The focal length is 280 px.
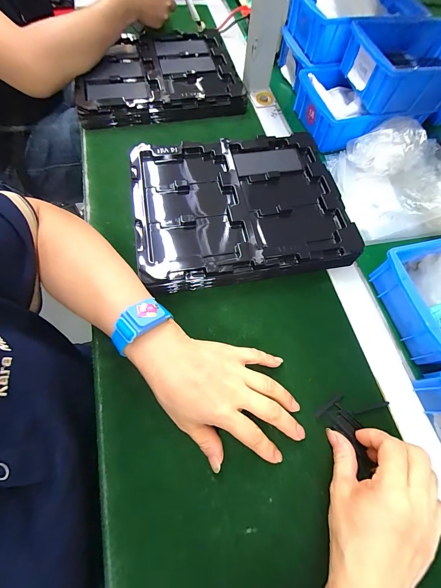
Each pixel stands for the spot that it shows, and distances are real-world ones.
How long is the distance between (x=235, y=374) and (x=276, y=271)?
140 mm

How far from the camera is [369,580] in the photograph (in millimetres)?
207

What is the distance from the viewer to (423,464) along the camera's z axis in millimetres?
245

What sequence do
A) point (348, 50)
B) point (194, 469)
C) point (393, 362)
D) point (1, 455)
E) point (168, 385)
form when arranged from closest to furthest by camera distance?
point (1, 455) → point (168, 385) → point (194, 469) → point (393, 362) → point (348, 50)

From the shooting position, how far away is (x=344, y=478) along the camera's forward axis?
0.255m

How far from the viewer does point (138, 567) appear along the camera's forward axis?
25.3 cm

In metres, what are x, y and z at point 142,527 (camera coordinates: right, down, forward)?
(-0.069, 0.206, 0.264)

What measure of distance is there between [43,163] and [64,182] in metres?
0.059

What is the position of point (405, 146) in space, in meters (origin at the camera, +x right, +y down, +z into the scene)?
(0.266, -0.214, 0.386)

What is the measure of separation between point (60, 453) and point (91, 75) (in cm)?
52.6

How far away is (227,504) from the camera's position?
27.3 cm

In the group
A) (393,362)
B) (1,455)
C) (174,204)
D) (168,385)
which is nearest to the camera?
(1,455)

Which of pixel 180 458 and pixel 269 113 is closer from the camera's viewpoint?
pixel 180 458

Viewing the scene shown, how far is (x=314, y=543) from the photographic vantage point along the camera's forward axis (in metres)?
0.263

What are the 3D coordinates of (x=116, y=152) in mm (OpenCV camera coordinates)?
(-159, -218, 415)

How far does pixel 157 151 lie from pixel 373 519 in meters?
0.454

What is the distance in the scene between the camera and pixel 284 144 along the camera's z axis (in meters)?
0.408

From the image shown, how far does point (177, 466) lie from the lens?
28.4cm

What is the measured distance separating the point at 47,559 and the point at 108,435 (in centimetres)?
8.9

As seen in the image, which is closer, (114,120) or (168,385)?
(168,385)

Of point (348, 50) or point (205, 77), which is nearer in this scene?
point (348, 50)

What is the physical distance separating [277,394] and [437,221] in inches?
13.65

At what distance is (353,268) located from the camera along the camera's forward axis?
378 mm
